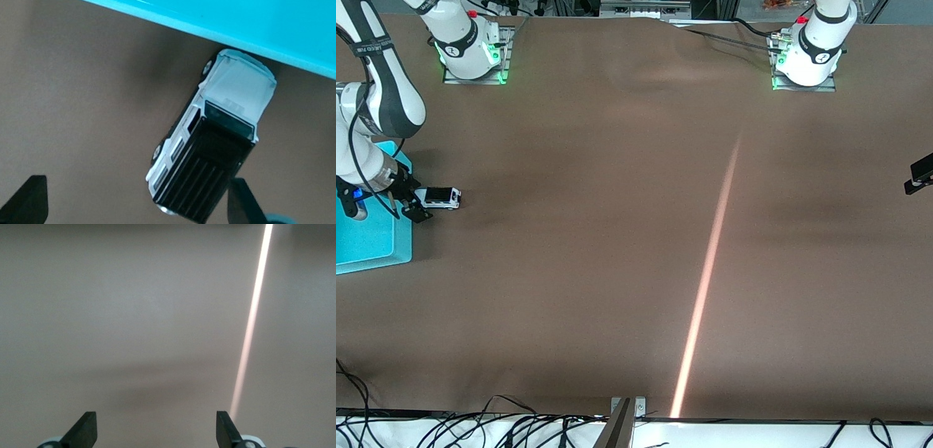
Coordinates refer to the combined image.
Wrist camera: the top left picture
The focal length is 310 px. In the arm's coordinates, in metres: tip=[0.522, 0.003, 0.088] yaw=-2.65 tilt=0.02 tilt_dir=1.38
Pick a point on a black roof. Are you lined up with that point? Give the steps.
Black roof: at (213, 149)
Spot straight below the gripper: (148, 127)
Offset right in the picture: about 0.046 m
Offset up in the picture: about 0.003 m
Picture right, in the arm's axes = (cos(yaw), sin(yaw)) = (cos(-2.65), sin(-2.65)) = (-0.882, -0.472)
Picture up, in the arm's axes = (-sin(yaw), cos(yaw)) = (0.472, -0.882)
Move = offset right * picture right + offset up * picture up = 0.046 * (-0.882, -0.472) + 0.003 * (0.472, -0.882) = (-0.039, -0.024) m
Target = tip + move = (0.522, 0.003) + (-0.039, -0.024) = (0.483, -0.021) m
Length of the move = sqrt((-0.039)^2 + (-0.024)^2) = 0.046 m
Lined up (within 0.02 m)? 0.046 >= 0.02, so no
